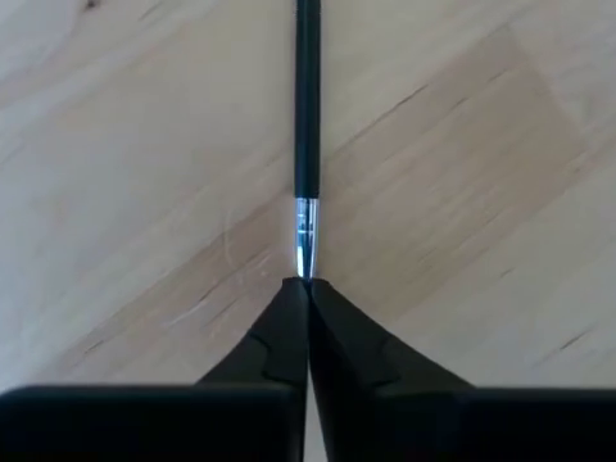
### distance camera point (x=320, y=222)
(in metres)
About 0.092 metres

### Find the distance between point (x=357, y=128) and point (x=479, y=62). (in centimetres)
About 3.1 centimetres

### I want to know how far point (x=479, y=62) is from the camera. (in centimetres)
About 9.6 centimetres

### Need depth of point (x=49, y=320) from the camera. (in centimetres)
About 8.8 centimetres

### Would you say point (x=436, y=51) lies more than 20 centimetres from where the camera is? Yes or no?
No

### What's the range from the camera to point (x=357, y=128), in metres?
About 0.093 metres

